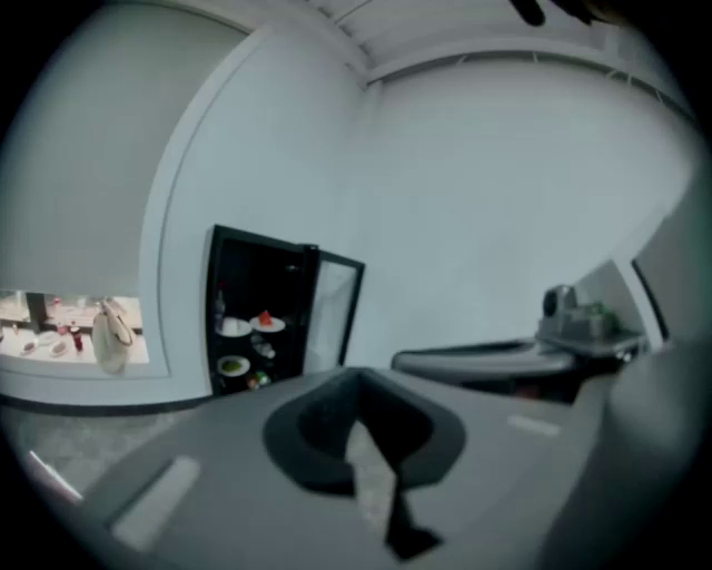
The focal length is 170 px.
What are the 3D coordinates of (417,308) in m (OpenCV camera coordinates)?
(0.296, 0.121, 0.808)

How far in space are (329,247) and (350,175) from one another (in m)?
0.542

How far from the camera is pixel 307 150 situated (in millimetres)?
865

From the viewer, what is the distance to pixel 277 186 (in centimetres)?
80.6

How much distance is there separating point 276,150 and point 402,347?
129.1 centimetres

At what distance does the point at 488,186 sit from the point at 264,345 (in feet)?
4.519

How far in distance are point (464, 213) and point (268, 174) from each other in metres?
1.028

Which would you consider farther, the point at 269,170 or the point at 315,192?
the point at 315,192

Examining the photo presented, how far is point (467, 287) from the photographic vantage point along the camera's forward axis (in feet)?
2.239

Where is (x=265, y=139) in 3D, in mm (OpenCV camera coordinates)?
(-504, -786, 667)

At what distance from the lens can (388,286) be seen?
0.897m

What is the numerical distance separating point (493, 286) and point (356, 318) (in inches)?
29.16

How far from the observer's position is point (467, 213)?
0.679m

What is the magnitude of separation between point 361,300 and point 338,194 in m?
0.777

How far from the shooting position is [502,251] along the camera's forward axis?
0.597 m

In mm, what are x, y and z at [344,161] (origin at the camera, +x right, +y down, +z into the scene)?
(-106, -919, 1086)

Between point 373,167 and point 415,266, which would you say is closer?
point 415,266

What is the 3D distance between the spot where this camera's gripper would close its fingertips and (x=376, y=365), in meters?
0.918

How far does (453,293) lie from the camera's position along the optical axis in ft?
2.355

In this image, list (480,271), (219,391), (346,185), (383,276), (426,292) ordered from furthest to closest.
(346,185) → (383,276) → (426,292) → (480,271) → (219,391)

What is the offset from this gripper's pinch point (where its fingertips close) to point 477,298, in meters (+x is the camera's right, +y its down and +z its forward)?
(0.524, 0.009, 0.546)

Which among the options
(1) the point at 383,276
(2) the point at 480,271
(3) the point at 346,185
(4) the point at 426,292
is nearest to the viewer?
(2) the point at 480,271

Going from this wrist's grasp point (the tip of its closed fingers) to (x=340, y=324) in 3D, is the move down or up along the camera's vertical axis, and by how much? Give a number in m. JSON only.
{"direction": "down", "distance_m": 0.191}

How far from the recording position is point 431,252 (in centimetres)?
77.8

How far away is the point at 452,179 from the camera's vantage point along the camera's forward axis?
710mm

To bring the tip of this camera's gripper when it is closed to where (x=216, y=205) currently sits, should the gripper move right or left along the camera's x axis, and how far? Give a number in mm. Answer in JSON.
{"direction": "left", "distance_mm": 680}
